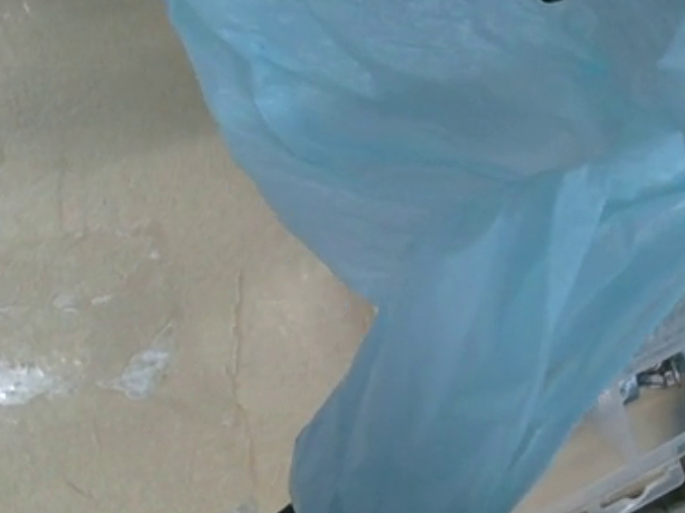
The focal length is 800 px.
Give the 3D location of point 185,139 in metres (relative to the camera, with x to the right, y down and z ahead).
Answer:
(-0.045, -0.034, 0.243)

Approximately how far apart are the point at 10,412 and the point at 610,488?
0.696 feet

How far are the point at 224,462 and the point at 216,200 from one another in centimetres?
9.3

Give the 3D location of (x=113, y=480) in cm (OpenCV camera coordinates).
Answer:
(-7.6, 7.6, 27.1)

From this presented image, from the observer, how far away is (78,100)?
233mm

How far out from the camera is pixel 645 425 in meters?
0.304

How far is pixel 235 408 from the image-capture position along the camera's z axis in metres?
0.274

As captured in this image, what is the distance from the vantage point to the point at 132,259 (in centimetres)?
25.0

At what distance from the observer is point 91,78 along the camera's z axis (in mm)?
232

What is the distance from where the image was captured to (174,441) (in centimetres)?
27.2

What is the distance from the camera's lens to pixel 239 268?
0.259m

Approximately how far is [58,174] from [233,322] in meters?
0.069

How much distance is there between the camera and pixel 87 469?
268mm

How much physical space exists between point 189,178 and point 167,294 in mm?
38

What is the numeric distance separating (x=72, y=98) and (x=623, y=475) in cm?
22.9

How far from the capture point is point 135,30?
0.758 ft

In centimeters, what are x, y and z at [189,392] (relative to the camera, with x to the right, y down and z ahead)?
(-5.0, 4.5, 26.9)
